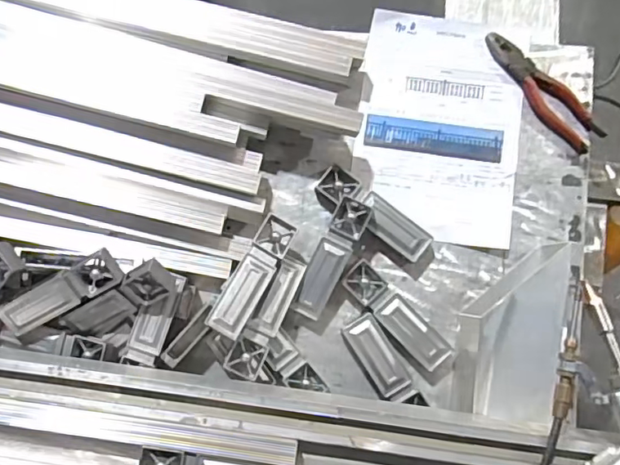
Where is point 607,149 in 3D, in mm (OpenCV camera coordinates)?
(702, -197, 1420)

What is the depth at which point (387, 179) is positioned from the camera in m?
0.717

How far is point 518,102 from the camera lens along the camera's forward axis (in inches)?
28.95

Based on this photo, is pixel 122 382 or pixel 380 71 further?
pixel 380 71

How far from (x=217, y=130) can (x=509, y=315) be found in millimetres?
403

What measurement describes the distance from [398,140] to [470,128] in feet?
0.308

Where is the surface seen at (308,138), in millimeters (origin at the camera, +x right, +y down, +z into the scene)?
(-4, -122, 722)

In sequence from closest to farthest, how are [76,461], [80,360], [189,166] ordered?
[76,461] → [80,360] → [189,166]

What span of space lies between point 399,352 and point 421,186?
0.212 m

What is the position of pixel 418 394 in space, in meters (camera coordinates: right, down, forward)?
(0.129, 0.198, 0.680)

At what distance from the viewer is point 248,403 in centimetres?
54.7

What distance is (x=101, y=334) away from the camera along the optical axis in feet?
2.112

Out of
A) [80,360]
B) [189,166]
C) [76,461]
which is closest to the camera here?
[76,461]

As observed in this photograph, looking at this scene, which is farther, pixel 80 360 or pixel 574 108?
pixel 574 108

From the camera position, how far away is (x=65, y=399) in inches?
20.58

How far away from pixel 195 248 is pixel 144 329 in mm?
129

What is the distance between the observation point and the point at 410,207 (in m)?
0.715

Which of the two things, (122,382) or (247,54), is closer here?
(122,382)

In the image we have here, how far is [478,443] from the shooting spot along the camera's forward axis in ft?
1.854

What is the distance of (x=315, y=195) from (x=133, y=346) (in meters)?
0.296

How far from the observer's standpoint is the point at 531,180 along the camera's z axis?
737 mm

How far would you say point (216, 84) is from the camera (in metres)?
0.678

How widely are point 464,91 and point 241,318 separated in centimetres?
40.9
